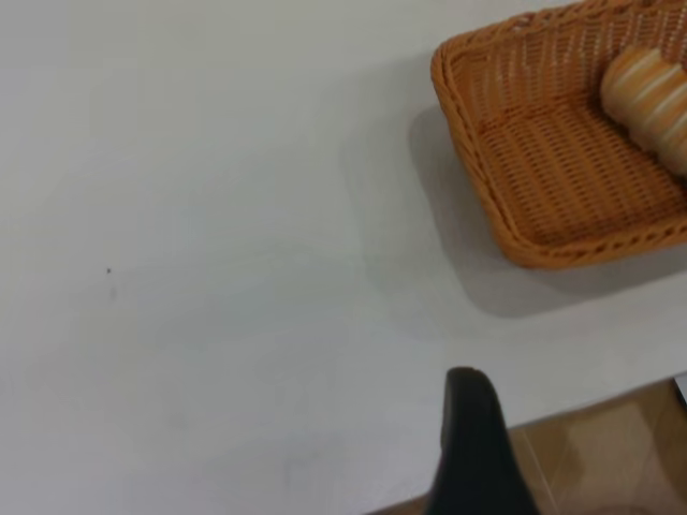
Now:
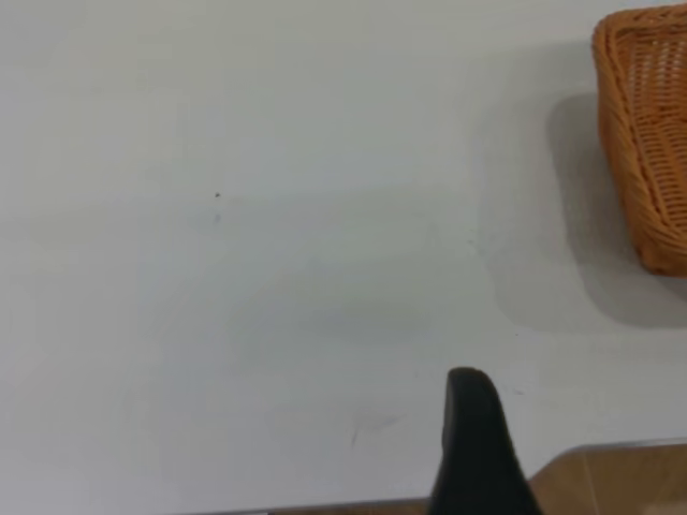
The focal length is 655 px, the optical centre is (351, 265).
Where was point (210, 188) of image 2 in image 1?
[101, 261]
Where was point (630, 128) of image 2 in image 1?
[475, 153]
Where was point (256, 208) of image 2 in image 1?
[150, 274]
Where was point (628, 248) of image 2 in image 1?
[496, 247]
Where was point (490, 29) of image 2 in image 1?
[341, 52]
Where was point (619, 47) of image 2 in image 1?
[457, 71]
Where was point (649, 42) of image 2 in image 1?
[484, 58]
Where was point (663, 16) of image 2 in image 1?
[492, 34]
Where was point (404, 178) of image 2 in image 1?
[287, 217]
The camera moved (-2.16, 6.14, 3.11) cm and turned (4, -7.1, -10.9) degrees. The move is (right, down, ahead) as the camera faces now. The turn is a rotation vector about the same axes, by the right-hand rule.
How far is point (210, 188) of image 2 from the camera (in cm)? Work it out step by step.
In image 1: (101, 261)
Lens distortion: small
Corrected for the turn = (101, 261) rotated by (-4, 7.1, 10.9) degrees = (191, 268)
Shift in y = 268 − 188 = 80 px
Pixels from centre = 268 − 265 = 3 px
Depth = (focal length × move down − pixels from centre × move ahead) / shift = (655 × 6.14 − 3 × 3.11) / 80 = (4021.7 − 9.33) / 80 = 4012.37 / 80 = 50.2 cm
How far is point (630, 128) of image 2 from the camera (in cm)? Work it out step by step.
In image 1: (475, 153)
Lens distortion: small
Corrected for the turn = (475, 153) rotated by (-4, 7.1, 10.9) degrees = (575, 230)
Shift in y = 230 − 128 = 102 px
Pixels from centre = 230 − 265 = -35 px
Depth = (focal length × move down − pixels from centre × move ahead) / shift = (655 × 6.14 − (-35) × 3.11) / 102 = (4021.7 − (-108.85)) / 102 = 4130.55 / 102 = 40.5 cm
